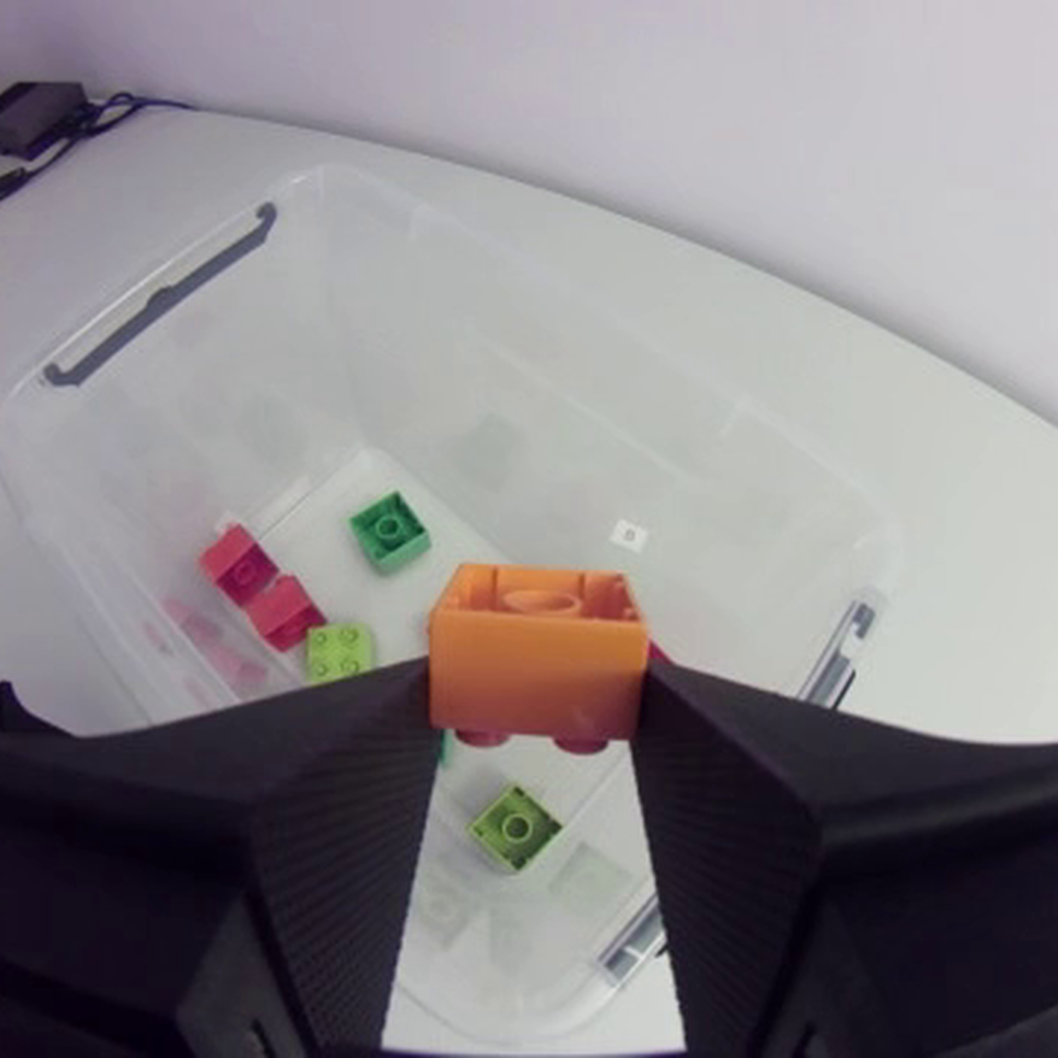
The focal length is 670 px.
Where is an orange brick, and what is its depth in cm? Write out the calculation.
Location: (539, 648)
Opposite edges: (431, 651), (646, 664)
Size in the image = √((646 - 431)² + (664 - 651)²) = 215 px
True size ≈ 3.0 cm
Distance = focal length × true size / size in the image = 670 × 3.0 / 215 = 9.3 cm
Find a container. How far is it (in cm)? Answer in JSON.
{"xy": [160, 295], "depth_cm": 23.2}
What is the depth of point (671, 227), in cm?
52.0
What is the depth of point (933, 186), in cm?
37.2
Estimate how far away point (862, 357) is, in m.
0.454
